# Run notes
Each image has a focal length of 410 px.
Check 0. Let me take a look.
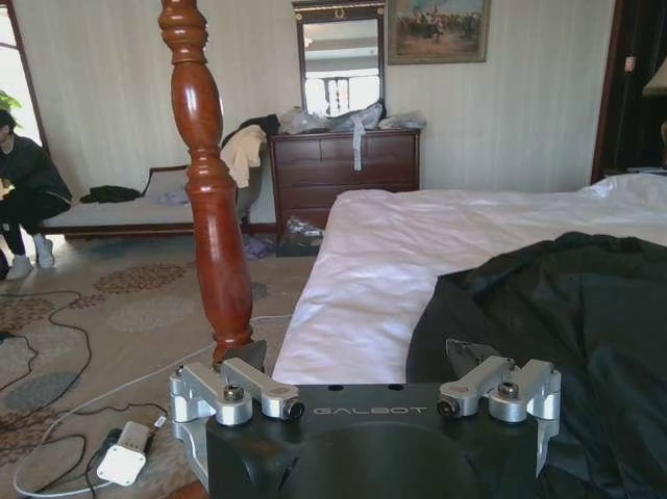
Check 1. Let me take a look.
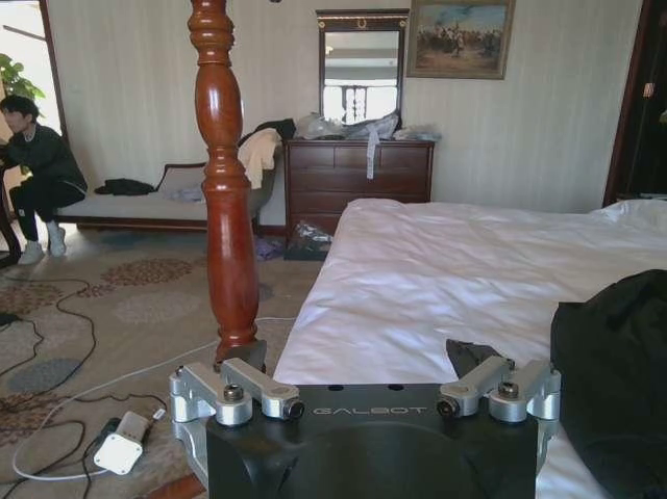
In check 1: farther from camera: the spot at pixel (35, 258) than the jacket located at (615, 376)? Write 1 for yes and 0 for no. 1
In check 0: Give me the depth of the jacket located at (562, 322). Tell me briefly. 0.46 metres, roughly.
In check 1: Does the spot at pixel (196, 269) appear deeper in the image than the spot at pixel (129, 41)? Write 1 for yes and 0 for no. 0
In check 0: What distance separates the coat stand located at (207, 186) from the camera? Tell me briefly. Depth: 0.71 metres.
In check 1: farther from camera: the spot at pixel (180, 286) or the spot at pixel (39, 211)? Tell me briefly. The spot at pixel (39, 211), by depth.
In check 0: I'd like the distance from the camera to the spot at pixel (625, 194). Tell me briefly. That's 1.58 metres.
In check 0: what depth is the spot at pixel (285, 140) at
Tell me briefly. It's 3.20 metres away.
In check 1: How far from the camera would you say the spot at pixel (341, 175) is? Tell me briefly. Its depth is about 3.27 metres.
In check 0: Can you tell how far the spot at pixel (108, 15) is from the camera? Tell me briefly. Close to 3.45 metres.
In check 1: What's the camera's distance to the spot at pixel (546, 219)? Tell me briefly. Its depth is about 1.61 metres.
